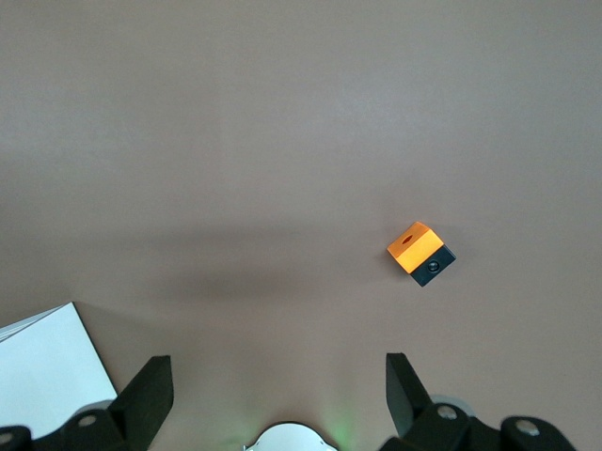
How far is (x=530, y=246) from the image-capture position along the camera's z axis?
633 millimetres

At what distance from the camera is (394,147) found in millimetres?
610

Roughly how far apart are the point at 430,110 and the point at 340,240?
0.860 feet

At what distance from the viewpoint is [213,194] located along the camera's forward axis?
0.633 m

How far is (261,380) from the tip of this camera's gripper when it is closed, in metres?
0.585

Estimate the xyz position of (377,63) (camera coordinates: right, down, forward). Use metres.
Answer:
(0.120, -0.265, 0.586)

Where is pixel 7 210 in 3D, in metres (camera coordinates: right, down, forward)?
(-0.532, -0.029, 0.648)

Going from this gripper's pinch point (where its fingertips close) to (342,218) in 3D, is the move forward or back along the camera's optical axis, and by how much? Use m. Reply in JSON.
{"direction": "forward", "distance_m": 0.471}

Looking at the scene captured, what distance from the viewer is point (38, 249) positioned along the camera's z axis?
659 mm

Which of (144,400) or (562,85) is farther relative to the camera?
(562,85)

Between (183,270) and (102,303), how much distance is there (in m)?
0.171

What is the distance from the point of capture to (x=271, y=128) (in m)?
0.610

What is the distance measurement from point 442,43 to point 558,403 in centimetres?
69.3

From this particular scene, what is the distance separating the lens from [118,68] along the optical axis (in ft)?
1.961

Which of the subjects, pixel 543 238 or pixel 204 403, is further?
pixel 204 403

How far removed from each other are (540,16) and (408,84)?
223mm

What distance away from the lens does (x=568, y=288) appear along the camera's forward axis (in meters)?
0.645

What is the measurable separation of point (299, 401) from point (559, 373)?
492mm

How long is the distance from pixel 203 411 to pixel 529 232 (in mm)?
692

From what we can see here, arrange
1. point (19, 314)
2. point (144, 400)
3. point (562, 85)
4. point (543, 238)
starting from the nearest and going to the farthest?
point (144, 400), point (562, 85), point (543, 238), point (19, 314)

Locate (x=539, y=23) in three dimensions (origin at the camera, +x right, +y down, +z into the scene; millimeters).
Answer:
(372, -320, 567)

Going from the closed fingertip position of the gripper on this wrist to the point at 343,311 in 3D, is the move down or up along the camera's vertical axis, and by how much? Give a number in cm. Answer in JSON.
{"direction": "down", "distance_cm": 9.5}

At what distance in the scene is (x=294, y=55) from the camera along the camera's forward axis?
58.8 centimetres

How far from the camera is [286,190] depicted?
628mm

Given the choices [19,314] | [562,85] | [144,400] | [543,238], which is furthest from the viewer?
[19,314]

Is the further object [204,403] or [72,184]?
[204,403]

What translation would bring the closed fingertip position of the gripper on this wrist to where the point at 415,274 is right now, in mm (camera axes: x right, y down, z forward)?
(187, 16, 408)
